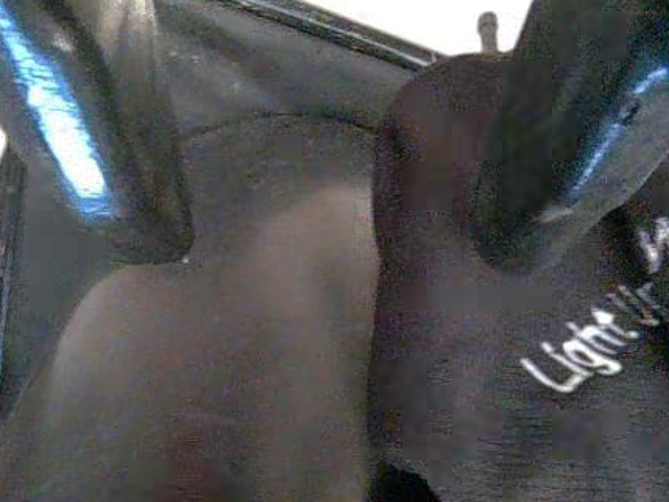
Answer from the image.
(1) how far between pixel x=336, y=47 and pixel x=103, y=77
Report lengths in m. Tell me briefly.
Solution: The estimated distance from pixel x=103, y=77 to pixel x=336, y=47 is 0.317 metres.
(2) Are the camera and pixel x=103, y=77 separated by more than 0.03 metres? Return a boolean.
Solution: true
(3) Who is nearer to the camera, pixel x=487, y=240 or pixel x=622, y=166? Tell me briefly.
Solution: Of pixel x=622, y=166 and pixel x=487, y=240, the one nearer the lens is pixel x=622, y=166.
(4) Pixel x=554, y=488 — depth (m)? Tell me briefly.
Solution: In camera coordinates, pixel x=554, y=488 has a depth of 0.100 metres.
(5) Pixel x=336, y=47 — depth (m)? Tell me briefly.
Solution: From the lens, pixel x=336, y=47 is about 0.362 metres away.
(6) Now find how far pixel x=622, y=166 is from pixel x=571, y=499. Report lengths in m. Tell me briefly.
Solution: The actual distance between pixel x=571, y=499 and pixel x=622, y=166 is close to 0.057 metres.
